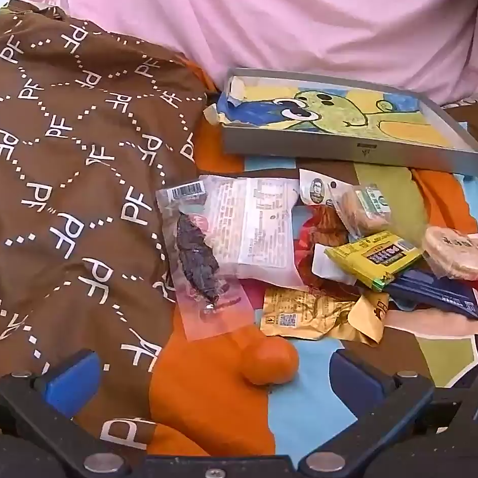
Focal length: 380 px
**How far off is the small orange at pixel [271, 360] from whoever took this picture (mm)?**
approx. 226 mm

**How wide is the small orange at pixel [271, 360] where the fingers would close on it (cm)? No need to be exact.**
approx. 4 cm

